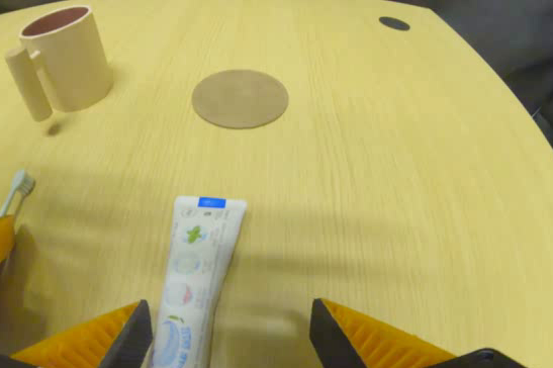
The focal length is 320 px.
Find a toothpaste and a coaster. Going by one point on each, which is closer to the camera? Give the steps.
Toothpaste: at (192, 295), depth ≈ 16.6 cm
Coaster: at (241, 98), depth ≈ 30.2 cm
Compare the depths: 16.6 < 30.2
Closer: toothpaste
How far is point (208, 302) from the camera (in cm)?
16.6
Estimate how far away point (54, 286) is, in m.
0.179
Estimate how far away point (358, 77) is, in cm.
33.4
